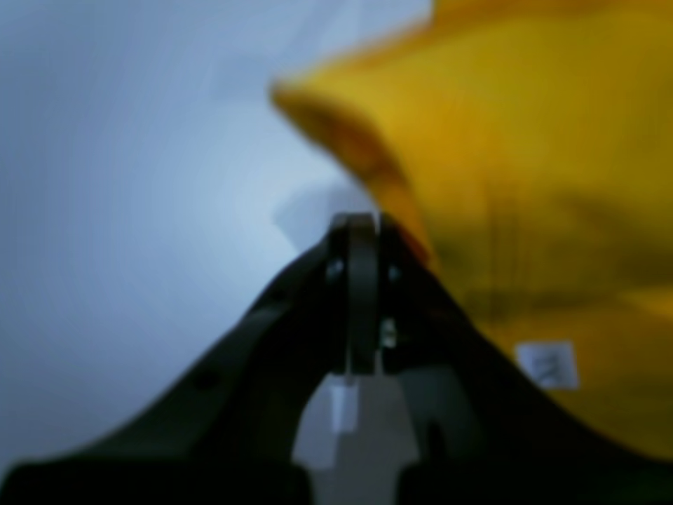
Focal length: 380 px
Between the surface at 48,421 and the surface at 194,297, the distance is 7 centimeters.
The camera sees the surface at 11,122 at a depth of 15 centimeters.
A string stretched from the surface at 31,316 to the surface at 162,55 would measure 11 centimeters.
